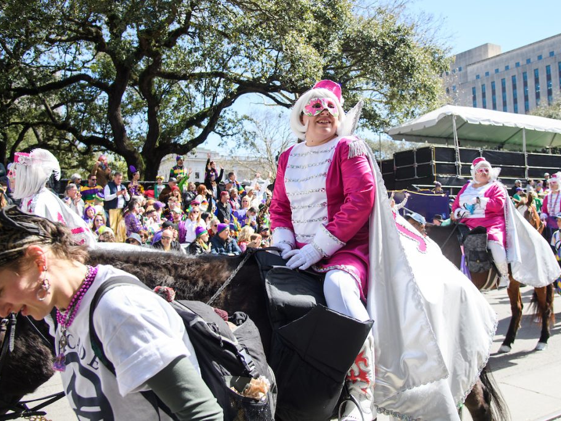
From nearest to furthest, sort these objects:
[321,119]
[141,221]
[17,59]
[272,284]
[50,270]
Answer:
[50,270]
[272,284]
[321,119]
[141,221]
[17,59]

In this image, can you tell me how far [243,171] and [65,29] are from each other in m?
36.4

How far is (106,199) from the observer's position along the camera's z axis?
1075 centimetres

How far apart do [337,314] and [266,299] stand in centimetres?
43

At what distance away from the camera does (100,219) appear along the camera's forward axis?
904 cm

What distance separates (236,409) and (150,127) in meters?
19.3

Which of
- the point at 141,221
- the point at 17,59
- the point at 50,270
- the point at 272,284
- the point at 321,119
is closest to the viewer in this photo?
the point at 50,270

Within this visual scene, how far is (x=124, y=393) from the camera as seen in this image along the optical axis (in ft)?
4.89

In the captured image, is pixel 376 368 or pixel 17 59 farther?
pixel 17 59

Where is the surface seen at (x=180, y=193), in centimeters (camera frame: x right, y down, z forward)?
(-254, -44, 1266)

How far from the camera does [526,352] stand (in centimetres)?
650

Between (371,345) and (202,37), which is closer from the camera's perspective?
(371,345)

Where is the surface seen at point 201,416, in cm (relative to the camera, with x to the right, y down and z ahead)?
(-24, 64, 153)

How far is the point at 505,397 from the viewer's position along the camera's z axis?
484cm

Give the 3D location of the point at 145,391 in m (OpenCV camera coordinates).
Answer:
(-0.44, 0.59, 1.62)

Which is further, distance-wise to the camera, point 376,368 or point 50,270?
point 376,368

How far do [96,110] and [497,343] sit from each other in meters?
18.2

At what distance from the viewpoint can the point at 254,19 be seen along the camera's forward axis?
15382 millimetres

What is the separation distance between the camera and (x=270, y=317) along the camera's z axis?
250cm

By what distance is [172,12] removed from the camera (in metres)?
14.5

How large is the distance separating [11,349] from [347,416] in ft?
5.83

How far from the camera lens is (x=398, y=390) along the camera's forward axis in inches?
107

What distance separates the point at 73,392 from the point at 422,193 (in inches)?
520
